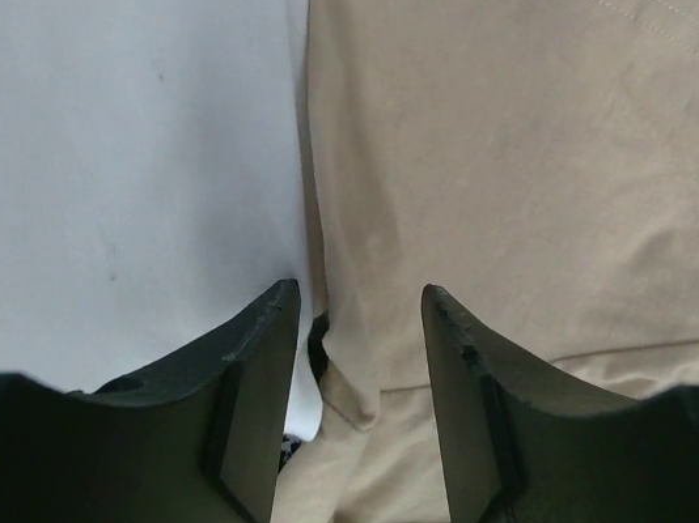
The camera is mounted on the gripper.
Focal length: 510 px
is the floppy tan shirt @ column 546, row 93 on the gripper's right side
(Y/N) Y.
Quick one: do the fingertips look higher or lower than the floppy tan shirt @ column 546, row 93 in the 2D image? Lower.
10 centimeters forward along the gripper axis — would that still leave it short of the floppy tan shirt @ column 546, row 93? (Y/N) N.
